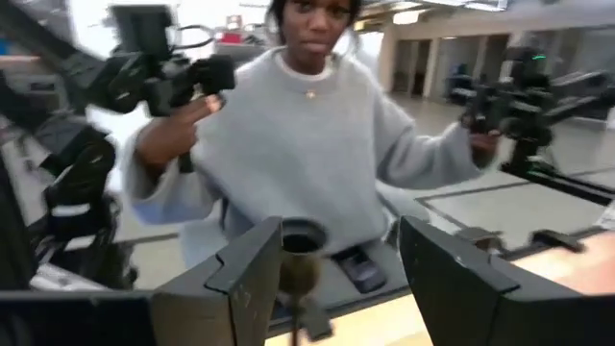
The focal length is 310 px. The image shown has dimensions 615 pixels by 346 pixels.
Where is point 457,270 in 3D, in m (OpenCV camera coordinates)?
(0.034, 0.022, 0.070)

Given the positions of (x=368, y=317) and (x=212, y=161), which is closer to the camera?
(x=368, y=317)

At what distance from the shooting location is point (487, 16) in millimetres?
4230

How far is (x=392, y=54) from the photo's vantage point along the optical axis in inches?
192.01

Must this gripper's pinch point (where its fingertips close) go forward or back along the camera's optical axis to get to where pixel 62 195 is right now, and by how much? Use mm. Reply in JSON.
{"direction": "forward", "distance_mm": 287}

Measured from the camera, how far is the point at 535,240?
1.631 ft

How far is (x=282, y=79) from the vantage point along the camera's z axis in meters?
0.544

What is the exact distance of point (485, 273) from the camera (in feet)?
0.213

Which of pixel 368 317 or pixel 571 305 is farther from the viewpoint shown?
pixel 368 317

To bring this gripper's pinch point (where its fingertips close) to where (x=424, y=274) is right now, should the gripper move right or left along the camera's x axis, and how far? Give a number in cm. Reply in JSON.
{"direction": "right", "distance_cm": 2.2}

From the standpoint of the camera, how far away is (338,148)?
0.575 m

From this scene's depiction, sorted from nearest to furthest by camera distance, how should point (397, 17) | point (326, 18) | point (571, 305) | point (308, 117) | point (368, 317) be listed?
point (571, 305) < point (368, 317) < point (326, 18) < point (308, 117) < point (397, 17)

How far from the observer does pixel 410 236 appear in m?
0.095

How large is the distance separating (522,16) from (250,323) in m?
5.296

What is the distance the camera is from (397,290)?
0.388 metres

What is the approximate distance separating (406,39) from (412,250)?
17.391 ft

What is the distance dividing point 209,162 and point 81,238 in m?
0.211

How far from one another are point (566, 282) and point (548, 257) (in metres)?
0.058

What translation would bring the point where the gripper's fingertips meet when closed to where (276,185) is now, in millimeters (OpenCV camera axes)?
(-67, 0, 447)

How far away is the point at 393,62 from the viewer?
192.25 inches

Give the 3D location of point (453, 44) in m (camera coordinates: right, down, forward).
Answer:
(2.127, -1.904, 4.526)

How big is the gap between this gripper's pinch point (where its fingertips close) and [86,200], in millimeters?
436

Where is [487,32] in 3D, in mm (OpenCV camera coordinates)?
(2503, -1983, 4291)

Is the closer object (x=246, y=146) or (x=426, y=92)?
(x=246, y=146)

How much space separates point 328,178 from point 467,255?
1.630 feet

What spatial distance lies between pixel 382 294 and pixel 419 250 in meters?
0.327

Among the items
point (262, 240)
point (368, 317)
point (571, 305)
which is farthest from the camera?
point (368, 317)
